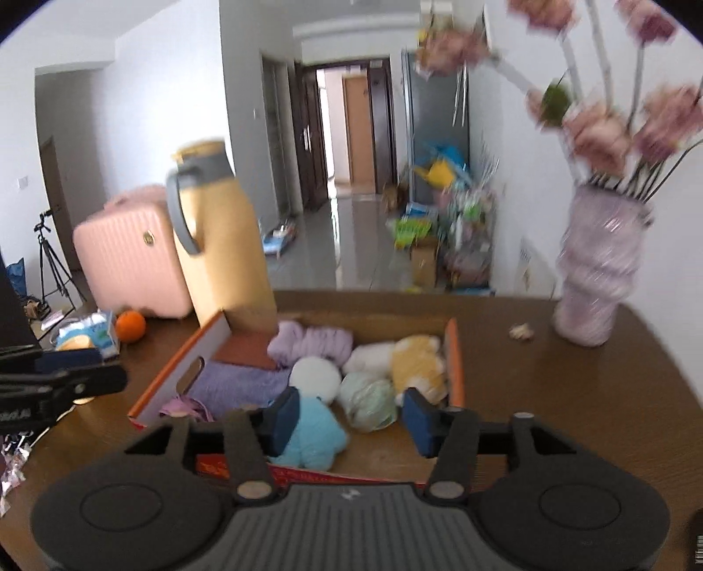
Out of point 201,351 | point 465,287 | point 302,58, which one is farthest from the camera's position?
point 302,58

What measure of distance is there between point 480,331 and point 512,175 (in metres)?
1.33

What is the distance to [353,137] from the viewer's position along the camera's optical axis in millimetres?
4316

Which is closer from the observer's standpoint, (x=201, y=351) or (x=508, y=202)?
(x=201, y=351)

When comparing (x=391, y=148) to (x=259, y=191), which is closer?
(x=259, y=191)

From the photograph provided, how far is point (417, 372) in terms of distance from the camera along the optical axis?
327 mm

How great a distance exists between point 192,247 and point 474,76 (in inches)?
101.10

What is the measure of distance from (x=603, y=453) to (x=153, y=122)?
11.505ft

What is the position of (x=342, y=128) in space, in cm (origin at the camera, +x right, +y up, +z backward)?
(-16.3, 279.9, -427.5)

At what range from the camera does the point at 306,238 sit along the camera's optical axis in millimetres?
3263

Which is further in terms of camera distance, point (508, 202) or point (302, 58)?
point (302, 58)

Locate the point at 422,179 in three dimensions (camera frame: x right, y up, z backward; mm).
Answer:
(619, 1220, -2673)

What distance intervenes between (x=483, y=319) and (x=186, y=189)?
0.49 meters

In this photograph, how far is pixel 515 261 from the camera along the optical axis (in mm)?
1415

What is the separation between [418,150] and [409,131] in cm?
20.2

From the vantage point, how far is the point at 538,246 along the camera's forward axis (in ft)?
3.70

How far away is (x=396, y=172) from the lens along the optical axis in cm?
420.2

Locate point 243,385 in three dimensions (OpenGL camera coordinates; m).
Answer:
(-0.128, -0.079, -0.362)

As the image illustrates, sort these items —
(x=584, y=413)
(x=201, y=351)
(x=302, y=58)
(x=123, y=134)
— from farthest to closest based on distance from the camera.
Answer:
(x=302, y=58) → (x=123, y=134) → (x=201, y=351) → (x=584, y=413)

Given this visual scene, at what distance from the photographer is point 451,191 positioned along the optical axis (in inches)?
80.68

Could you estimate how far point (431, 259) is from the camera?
2.05m

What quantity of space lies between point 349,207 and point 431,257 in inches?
94.84

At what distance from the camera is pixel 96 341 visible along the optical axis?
45.5 cm
